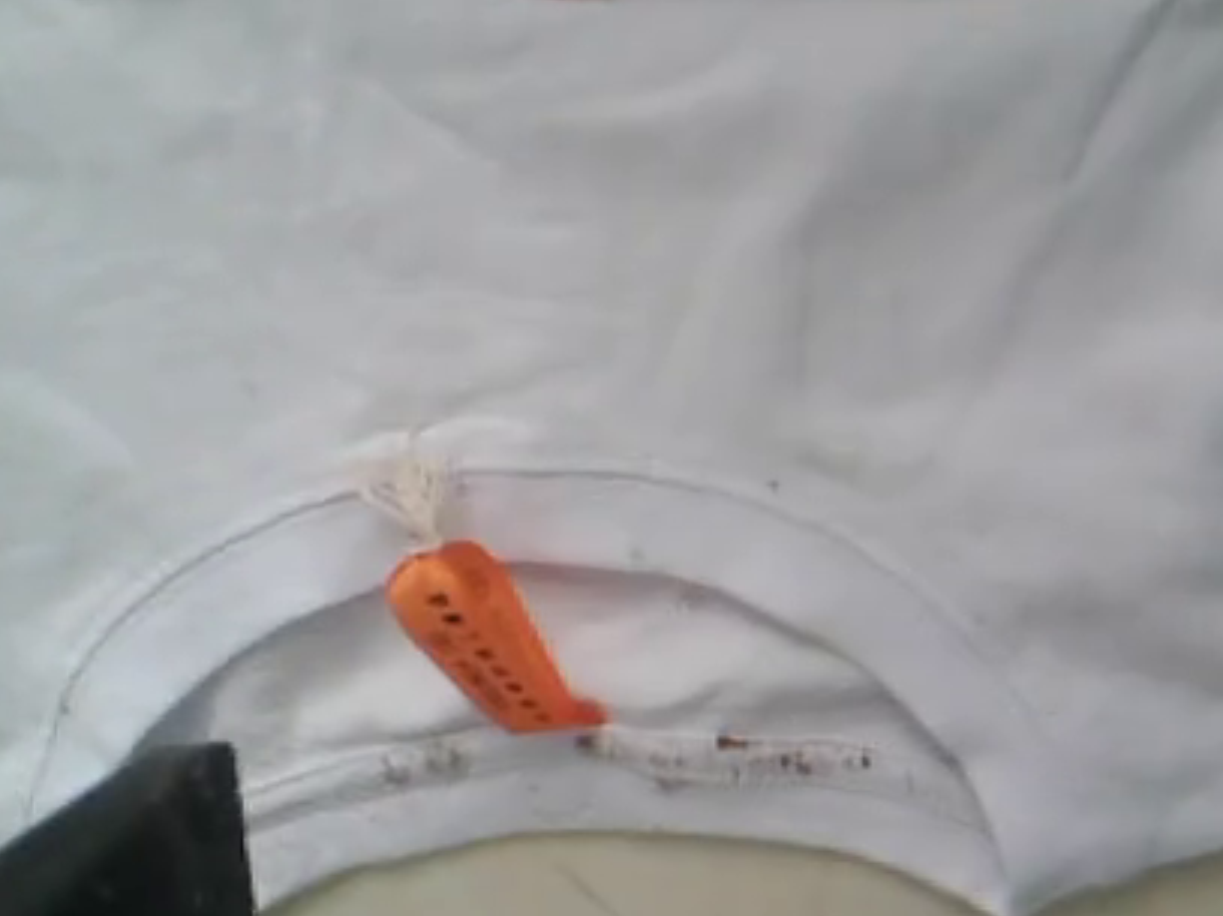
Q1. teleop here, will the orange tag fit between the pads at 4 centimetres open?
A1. Yes

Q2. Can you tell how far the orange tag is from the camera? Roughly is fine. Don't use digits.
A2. Twenty-five centimetres

